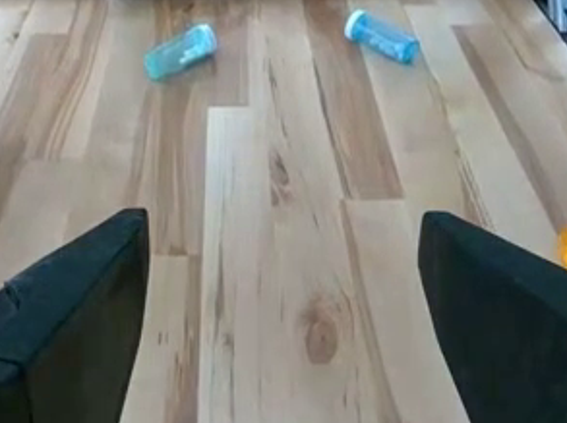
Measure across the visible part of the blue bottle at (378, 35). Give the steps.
Physical size ≈ 6.6 cm
Edge pixels: (348, 20), (415, 53)
Apparent size = √((415 − 348)² + (53 − 20)²) = 75 px
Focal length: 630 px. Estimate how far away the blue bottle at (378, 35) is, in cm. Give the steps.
Depth = focal length × physical size / apparent size = 630 × 6.6 / 75 = 55.4 cm
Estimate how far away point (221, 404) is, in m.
0.31
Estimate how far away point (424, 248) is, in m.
0.11
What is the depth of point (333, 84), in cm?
50.9
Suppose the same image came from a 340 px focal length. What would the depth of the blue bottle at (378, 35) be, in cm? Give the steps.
Depth = focal length × physical size / apparent size = 340 × 6.6 / 75 = 29.9 cm
